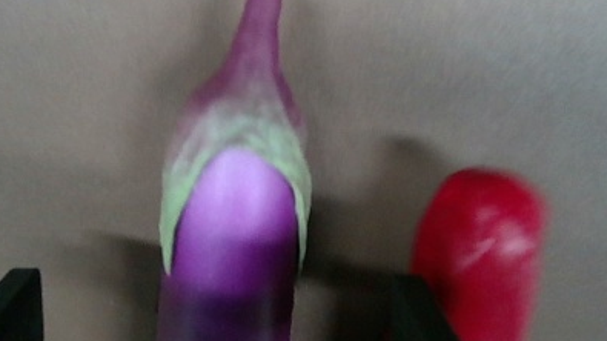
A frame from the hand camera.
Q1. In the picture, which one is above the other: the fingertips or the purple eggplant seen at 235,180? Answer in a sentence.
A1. In the picture, the purple eggplant seen at 235,180 is above the fingertips.

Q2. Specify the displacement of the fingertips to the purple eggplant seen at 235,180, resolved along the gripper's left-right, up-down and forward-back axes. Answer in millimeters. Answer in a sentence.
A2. It's 6 mm to the right, 44 mm up and 30 mm back.

